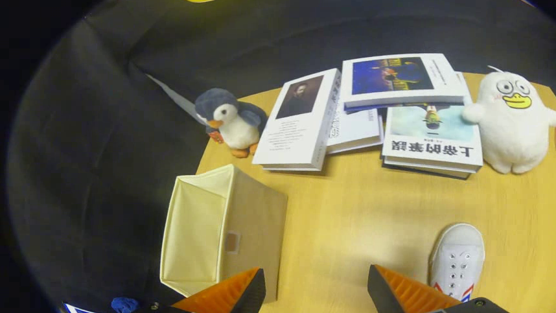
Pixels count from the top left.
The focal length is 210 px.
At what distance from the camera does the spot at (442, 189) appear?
28.8cm
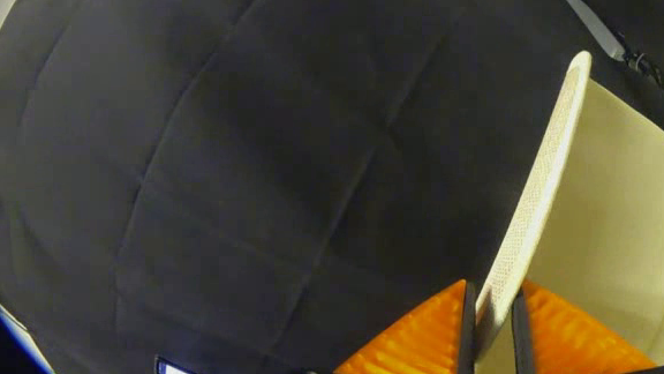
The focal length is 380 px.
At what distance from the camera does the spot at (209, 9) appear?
65.8cm
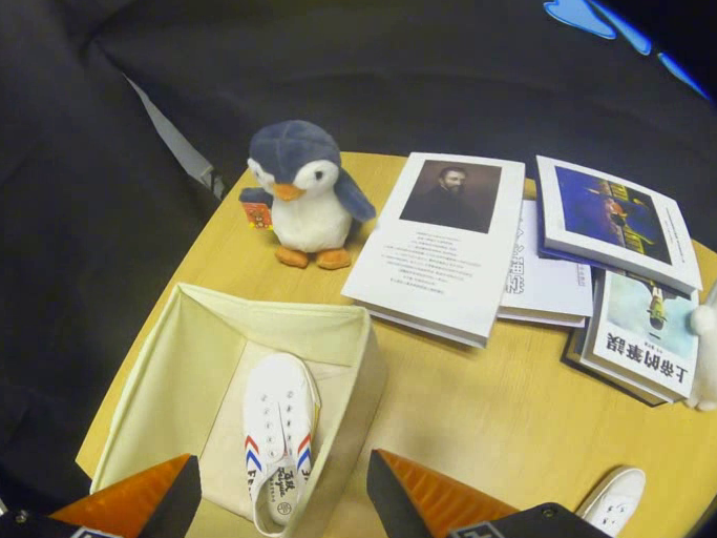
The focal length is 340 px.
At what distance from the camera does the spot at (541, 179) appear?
39.3cm
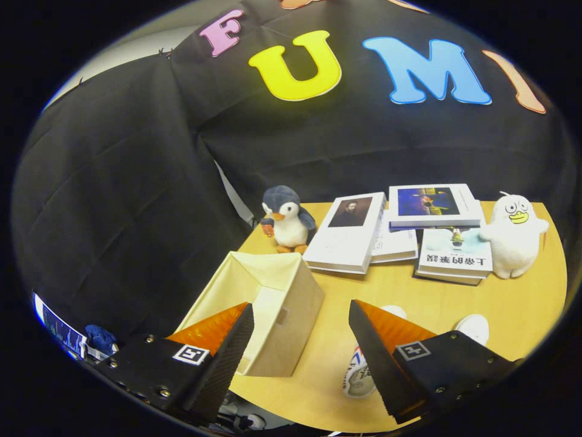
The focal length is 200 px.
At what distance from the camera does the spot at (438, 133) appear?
43.6cm
